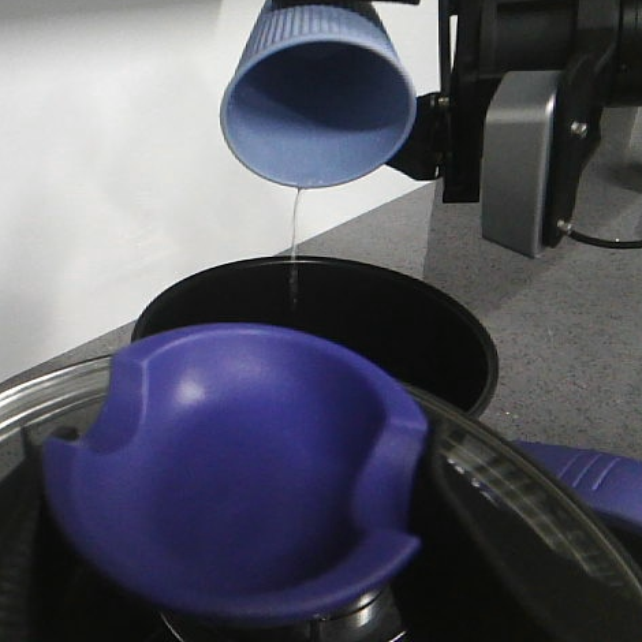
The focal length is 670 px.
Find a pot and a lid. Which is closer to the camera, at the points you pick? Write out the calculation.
Pot: pixel (349, 314), depth ≈ 41.0 cm
Lid: pixel (239, 478), depth ≈ 10.6 cm
Comparison: 10.6 < 41.0
Closer to the camera: lid
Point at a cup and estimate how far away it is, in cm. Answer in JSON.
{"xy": [318, 86], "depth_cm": 33.9}
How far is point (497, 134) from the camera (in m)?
0.247
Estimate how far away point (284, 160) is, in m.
0.340
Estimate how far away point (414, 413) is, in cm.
10.5
